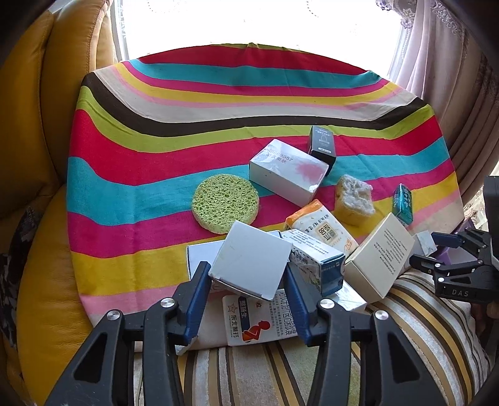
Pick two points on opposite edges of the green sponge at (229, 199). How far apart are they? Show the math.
Actual size ≈ 8.0 cm
Opposite edges: (193, 215), (256, 189)
Size in the image = √((256 - 193)² + (215 - 189)²) = 68 px
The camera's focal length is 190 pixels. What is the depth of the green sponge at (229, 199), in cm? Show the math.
Depth = focal length × actual size / size in the image = 190 × 8.0 / 68 = 22.4 cm
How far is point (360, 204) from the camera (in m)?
0.208
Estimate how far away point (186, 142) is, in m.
0.303
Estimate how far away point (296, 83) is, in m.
0.470
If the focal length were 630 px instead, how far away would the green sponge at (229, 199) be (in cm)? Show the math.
Depth = focal length × actual size / size in the image = 630 × 8.0 / 68 = 74.1 cm
